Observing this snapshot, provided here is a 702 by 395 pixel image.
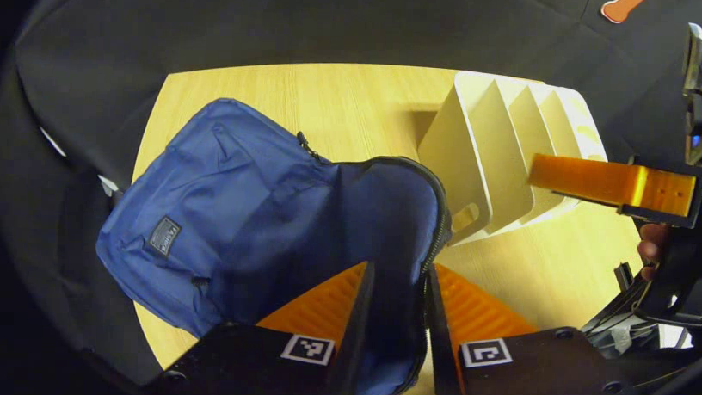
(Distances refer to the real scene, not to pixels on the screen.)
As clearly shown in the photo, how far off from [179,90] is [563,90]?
0.847m

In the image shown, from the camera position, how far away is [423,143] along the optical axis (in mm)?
491

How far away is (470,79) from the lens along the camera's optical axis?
363mm

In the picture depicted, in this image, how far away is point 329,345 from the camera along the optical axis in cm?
7.2

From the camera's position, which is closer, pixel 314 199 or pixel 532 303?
pixel 314 199

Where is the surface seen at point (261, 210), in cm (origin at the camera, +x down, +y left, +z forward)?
(2.1, 11.3, 33.7)

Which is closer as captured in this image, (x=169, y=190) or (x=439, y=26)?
(x=169, y=190)

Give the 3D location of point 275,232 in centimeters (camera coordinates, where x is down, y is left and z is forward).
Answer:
(4.8, 8.8, 31.3)

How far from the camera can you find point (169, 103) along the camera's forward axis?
0.470 meters

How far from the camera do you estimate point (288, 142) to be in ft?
1.235

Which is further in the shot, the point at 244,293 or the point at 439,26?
the point at 439,26

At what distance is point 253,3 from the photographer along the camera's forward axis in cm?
35.2

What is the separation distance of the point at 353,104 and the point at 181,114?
36.8cm

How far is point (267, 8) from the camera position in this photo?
0.372 metres

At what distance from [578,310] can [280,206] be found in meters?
0.640

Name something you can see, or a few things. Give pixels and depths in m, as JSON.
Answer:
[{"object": "white bookshelf", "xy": [486, 145], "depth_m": 0.413}, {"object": "blue schoolbag", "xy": [228, 222], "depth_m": 0.313}, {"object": "pale wooden table", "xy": [364, 101], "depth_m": 0.555}]

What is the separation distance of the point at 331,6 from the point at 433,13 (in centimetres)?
21.1

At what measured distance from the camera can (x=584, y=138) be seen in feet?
1.301
